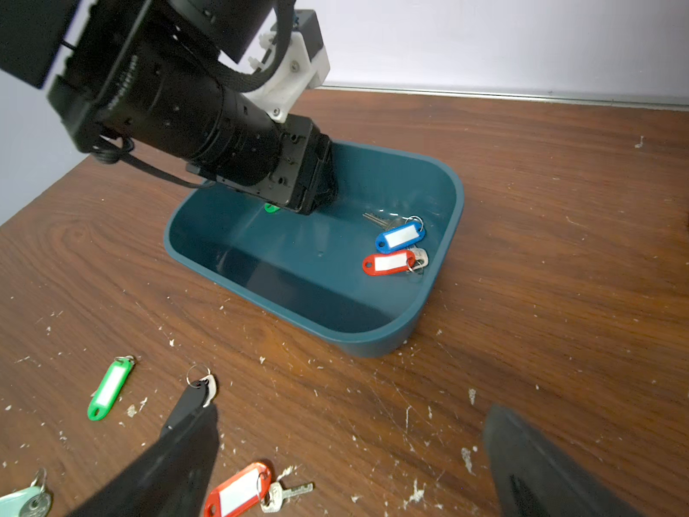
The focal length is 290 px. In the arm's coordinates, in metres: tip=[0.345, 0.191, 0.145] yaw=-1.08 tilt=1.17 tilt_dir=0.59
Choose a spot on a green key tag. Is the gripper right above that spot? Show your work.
Green key tag: at (112, 383)
Where the gripper would land: (381, 472)
Gap right in the image: about -0.242 m
Gap up in the image: about 0.066 m
Image right, in the arm's axes = (cos(yaw), sin(yaw)) = (cos(-1.08), sin(-1.08)) = (0.471, -0.882)
Image up, in the arm's axes = (-sin(yaw), cos(yaw)) = (0.882, 0.471)
Move = gap right * image right + gap up * image up = -0.242 * (0.471, -0.882) + 0.066 * (0.882, 0.471) = (-0.056, 0.245) m
Goal = tip + move = (0.345, 0.191) + (-0.056, 0.245) = (0.289, 0.436) m
Distance to move = sqrt((-0.056)^2 + 0.245^2) = 0.251 m
Lined up (within 0.02 m)? 0.251 >= 0.02, so no
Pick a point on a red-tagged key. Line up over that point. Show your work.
Red-tagged key: at (379, 264)
Where the gripper would land: (381, 472)
Gap right in the image: about 0.013 m
Gap up in the image: about 0.148 m
Image right, in the arm's axes = (cos(yaw), sin(yaw)) = (cos(-1.08), sin(-1.08)) = (0.471, -0.882)
Image up, in the arm's axes = (-sin(yaw), cos(yaw)) = (0.882, 0.471)
Move = gap right * image right + gap up * image up = 0.013 * (0.471, -0.882) + 0.148 * (0.882, 0.471) = (0.137, 0.058) m
Goal = tip + move = (0.345, 0.191) + (0.137, 0.058) = (0.482, 0.249) m
Distance to move = sqrt(0.137^2 + 0.058^2) = 0.149 m
Lined up to begin with (within 0.02 m)? 0.149 >= 0.02, so no
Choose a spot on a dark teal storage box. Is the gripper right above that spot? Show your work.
Dark teal storage box: at (284, 259)
Where the gripper would land: (381, 472)
Gap right in the image: about -0.086 m
Gap up in the image: about 0.175 m
Image right, in the arm's axes = (cos(yaw), sin(yaw)) = (cos(-1.08), sin(-1.08)) = (0.471, -0.882)
Image up, in the arm's axes = (-sin(yaw), cos(yaw)) = (0.882, 0.471)
Move = gap right * image right + gap up * image up = -0.086 * (0.471, -0.882) + 0.175 * (0.882, 0.471) = (0.114, 0.158) m
Goal = tip + move = (0.345, 0.191) + (0.114, 0.158) = (0.459, 0.349) m
Distance to move = sqrt(0.114^2 + 0.158^2) = 0.195 m
Lined up (within 0.02 m)? 0.195 >= 0.02, so no
